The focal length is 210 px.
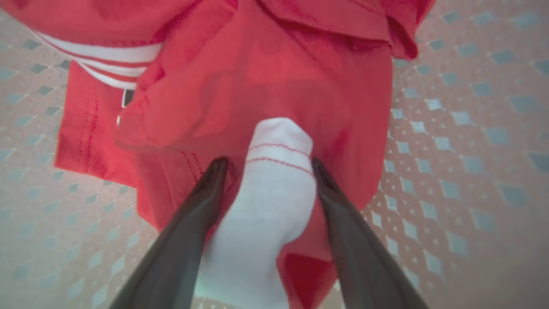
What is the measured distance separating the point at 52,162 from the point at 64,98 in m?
0.04

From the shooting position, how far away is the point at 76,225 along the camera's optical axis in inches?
4.53

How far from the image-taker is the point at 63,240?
0.11 metres

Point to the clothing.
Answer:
[274,77]

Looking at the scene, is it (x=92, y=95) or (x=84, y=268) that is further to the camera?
(x=92, y=95)

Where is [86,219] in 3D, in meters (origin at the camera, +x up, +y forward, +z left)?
(-0.043, 0.120, 0.112)

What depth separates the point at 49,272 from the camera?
9.5cm

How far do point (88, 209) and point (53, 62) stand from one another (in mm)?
94

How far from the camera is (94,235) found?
116 mm

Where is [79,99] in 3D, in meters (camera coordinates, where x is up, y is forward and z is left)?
(0.032, 0.135, 0.130)

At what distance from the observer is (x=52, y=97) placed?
0.12 meters

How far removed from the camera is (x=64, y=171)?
0.421ft

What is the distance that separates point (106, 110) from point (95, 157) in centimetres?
3.4

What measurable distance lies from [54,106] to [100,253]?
98 millimetres

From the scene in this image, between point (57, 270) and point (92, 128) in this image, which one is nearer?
point (57, 270)

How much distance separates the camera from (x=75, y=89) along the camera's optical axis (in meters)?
0.13

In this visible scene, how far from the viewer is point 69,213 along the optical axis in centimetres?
11.7

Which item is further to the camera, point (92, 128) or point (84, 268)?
point (92, 128)
